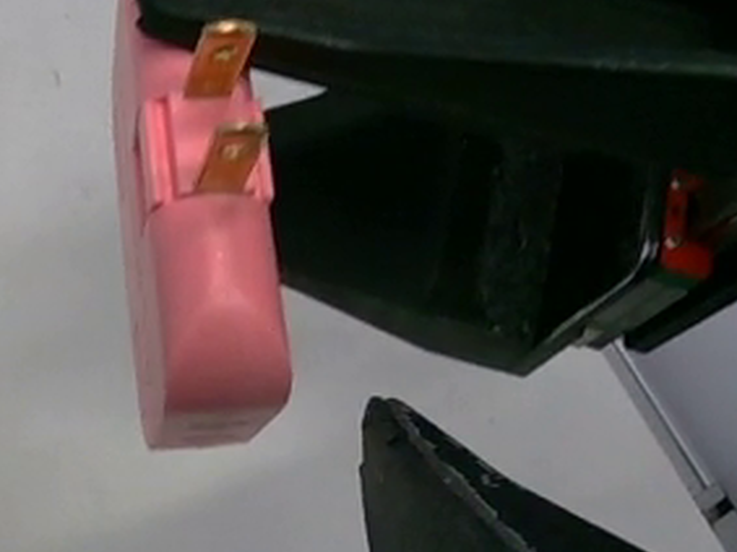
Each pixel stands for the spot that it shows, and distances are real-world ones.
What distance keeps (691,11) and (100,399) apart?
0.305 meters

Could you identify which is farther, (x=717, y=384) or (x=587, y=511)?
(x=717, y=384)

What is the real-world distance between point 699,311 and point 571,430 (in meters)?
0.423

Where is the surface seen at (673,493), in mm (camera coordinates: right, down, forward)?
(170, 124, 615)

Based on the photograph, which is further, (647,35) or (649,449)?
(649,449)

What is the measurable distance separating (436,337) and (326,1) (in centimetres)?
8.6

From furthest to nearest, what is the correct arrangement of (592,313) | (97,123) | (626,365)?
(626,365) → (97,123) → (592,313)

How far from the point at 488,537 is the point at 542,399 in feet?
1.631

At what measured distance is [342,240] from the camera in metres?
0.191

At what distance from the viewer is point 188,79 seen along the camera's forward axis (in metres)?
0.127

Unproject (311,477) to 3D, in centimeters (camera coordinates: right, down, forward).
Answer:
(-2.6, 8.8, 44.4)

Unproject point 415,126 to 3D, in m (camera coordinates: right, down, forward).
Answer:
(0.008, -0.029, 0.202)

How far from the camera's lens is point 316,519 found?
1.421ft

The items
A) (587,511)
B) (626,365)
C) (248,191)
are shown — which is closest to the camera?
(248,191)

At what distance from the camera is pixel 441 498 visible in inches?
4.18

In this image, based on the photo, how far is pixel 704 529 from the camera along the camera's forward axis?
0.613 metres

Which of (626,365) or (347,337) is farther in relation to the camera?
(626,365)

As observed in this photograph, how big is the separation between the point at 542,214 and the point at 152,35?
0.099 metres

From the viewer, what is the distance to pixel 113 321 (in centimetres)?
41.9

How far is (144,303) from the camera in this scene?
5.19 inches

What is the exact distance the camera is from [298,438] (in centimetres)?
45.1

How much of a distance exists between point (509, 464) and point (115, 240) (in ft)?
0.758

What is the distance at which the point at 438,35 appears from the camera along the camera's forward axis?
12.8 cm
